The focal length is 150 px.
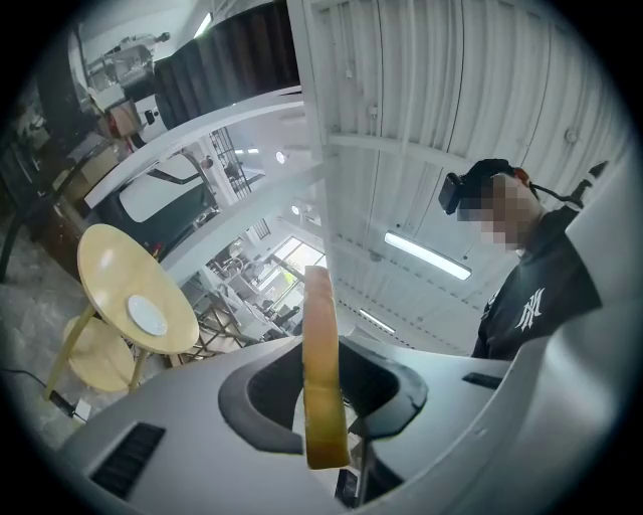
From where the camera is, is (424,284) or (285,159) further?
(285,159)

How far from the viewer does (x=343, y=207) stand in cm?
240.5

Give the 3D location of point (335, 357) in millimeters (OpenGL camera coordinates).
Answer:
(9, -59, -81)

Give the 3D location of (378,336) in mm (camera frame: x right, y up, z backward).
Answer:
(1837, -2487, -4362)

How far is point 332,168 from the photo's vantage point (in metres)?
1.881

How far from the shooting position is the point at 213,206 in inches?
53.03

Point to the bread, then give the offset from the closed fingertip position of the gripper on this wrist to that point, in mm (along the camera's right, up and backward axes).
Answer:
[323,372], offset (-7, -12, 35)

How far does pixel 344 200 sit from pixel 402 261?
1374 mm

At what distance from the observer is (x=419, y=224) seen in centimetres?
173.1

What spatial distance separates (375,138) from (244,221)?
1567 mm

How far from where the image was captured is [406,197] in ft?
5.286

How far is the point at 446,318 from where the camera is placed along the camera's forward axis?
2435 millimetres

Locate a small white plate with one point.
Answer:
(149, 314)

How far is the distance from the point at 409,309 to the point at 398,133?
3344 millimetres

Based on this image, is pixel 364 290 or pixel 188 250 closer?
pixel 188 250

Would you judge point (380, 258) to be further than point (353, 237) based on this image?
No

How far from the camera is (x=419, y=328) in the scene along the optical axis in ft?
11.036

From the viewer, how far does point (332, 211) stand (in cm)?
242.2

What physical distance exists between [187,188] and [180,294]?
1065 millimetres

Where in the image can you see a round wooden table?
(105, 267)
